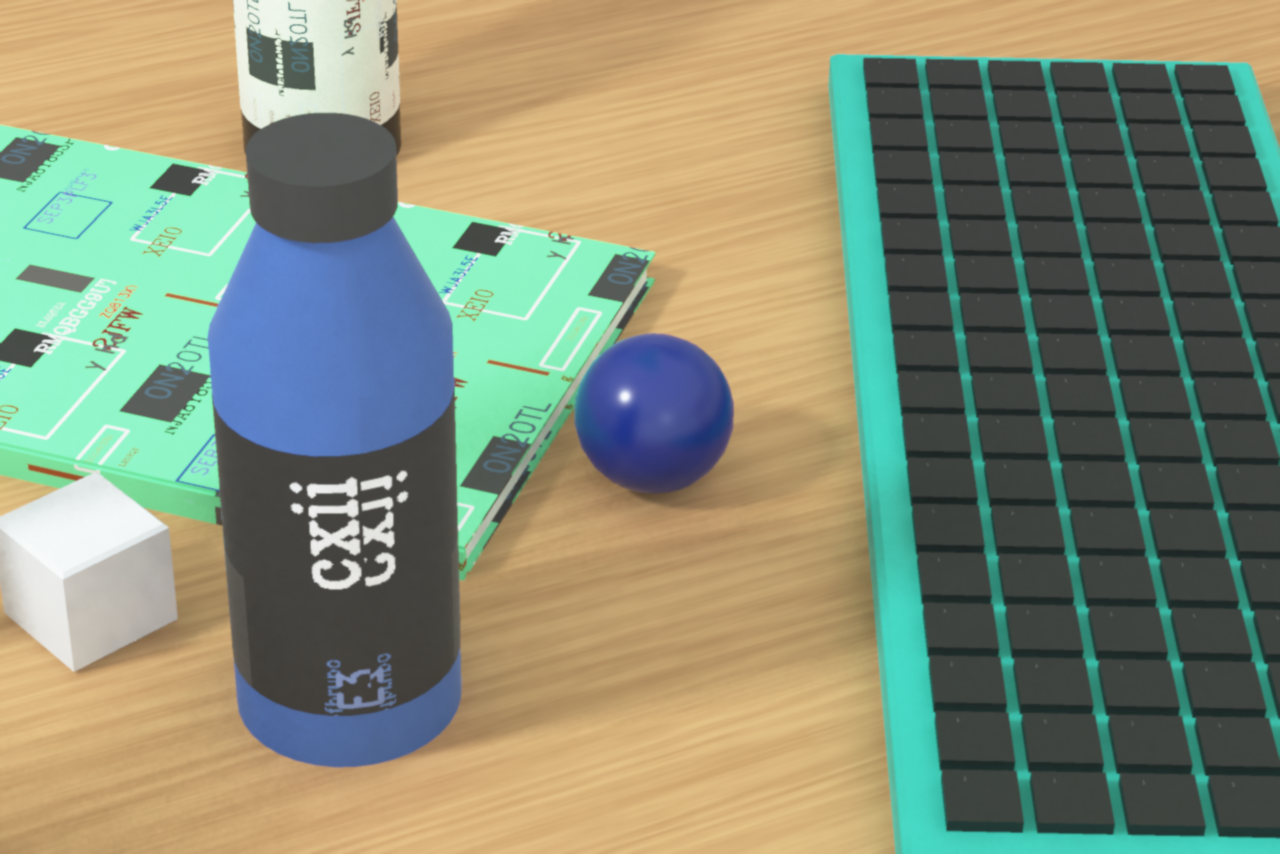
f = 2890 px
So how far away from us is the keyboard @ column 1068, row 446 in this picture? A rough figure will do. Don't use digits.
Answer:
Seven hundred fifteen millimetres
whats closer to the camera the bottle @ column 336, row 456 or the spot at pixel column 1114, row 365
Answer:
The bottle @ column 336, row 456
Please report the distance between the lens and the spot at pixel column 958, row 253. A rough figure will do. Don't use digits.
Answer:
Seven hundred ninety-one millimetres
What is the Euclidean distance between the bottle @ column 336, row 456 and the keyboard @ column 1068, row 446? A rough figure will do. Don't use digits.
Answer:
Two hundred nine millimetres
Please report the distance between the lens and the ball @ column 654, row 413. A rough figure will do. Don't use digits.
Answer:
Six hundred ninety-nine millimetres
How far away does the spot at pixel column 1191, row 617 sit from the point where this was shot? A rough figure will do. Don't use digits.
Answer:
Six hundred sixty-one millimetres
